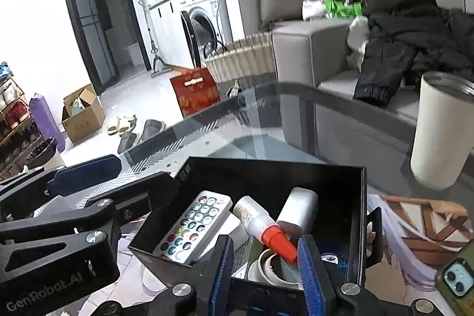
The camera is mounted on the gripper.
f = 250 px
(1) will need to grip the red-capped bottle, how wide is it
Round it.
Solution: 2 cm
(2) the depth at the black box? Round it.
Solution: 24 cm
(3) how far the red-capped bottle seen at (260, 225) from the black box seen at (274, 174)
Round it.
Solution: 5 cm
